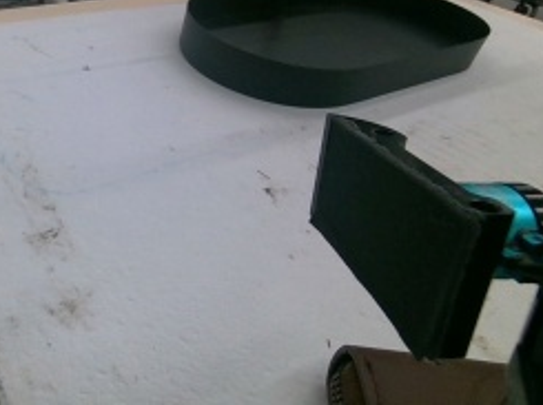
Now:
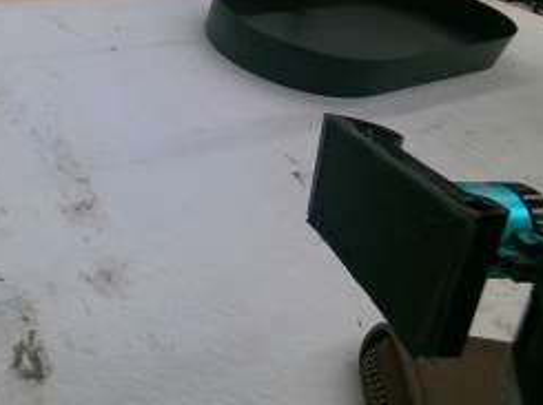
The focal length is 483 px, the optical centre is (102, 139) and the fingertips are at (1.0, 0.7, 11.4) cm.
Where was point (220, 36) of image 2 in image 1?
[193, 51]
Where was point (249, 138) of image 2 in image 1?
[220, 155]
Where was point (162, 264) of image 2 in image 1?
[128, 291]
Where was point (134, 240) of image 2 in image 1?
[99, 267]
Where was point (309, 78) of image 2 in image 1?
[282, 90]
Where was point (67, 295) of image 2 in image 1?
[29, 329]
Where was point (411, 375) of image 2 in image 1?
[370, 396]
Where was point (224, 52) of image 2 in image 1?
[198, 67]
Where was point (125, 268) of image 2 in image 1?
[89, 298]
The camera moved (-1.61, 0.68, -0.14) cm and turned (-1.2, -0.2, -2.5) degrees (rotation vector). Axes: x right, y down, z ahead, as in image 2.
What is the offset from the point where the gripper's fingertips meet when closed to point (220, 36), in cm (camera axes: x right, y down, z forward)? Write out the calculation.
Match in image 1: (193, 51)
Lens distortion: small
Corrected for the turn = (193, 51) rotated by (1.2, 0.2, 2.5) degrees = (199, 45)
Parallax in x = 199 − 220 = -21 px
Pixels from centre = 199 − 102 = 97 px
Depth = (focal length × move right − pixels from centre × move ahead) ÷ parallax = (483 × (-1.61) − 97 × (-0.14)) ÷ (-21) = (-777.63 − (-13.58)) ÷ (-21) = -764.05 ÷ (-21) = 36.4 cm
Right of the camera = (x − centre x) × depth ÷ focal length = (220 − 102) × 36.4 ÷ 483 = 8.9 cm
Down from the camera = (y − centre y) × depth ÷ focal length = (36 − 139) × 36.4 ÷ 483 = -7.8 cm
Offset = (right, down, depth) − fingertips = (8.9, -7.8, 36.4) − (1.0, 0.7, 11.4) = (7.9, -8.5, 25.0) cm
Would closing now pinch that exact spot? no
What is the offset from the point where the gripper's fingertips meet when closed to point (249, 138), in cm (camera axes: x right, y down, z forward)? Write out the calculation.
Match in image 1: (220, 155)
Lens distortion: small
Corrected for the turn = (220, 155) rotated by (1.2, 0.2, 2.5) degrees = (221, 150)
Parallax in x = 221 − 249 = -28 px
Pixels from centre = 221 − 102 = 119 px
Depth = (focal length × move right − pixels from centre × move ahead) ÷ parallax = (483 × (-1.61) − 119 × (-0.14)) ÷ (-28) = (-777.63 − (-16.66)) ÷ (-28) = -760.97 ÷ (-28) = 27.2 cm
Right of the camera = (x − centre x) × depth ÷ focal length = (249 − 102) × 27.2 ÷ 483 = 8.3 cm
Down from the camera = (y − centre y) × depth ÷ focal length = (138 − 139) × 27.2 ÷ 483 = -0.1 cm
Offset = (right, down, depth) − fingertips = (8.3, -0.1, 27.2) − (1.0, 0.7, 11.4) = (7.3, -0.8, 15.8) cm
Would closing now pinch that exact spot? no
